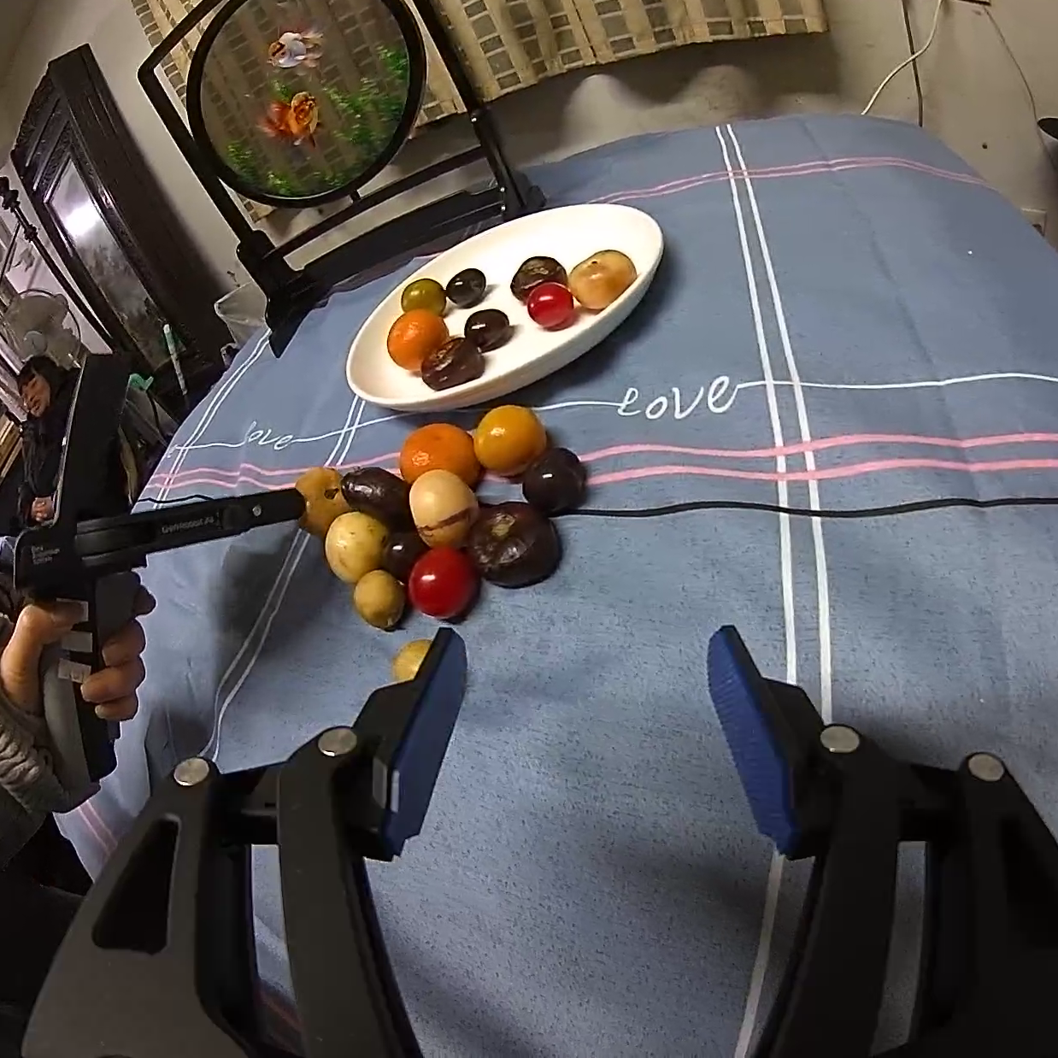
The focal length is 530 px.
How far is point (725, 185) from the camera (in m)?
0.385
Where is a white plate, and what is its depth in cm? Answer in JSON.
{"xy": [565, 234], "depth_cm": 41.1}
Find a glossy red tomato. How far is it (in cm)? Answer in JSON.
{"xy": [442, 585], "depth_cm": 22.6}
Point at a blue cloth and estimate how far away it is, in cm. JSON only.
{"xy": [850, 331], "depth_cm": 24.8}
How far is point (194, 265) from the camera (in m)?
1.201
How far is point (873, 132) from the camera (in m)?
0.393
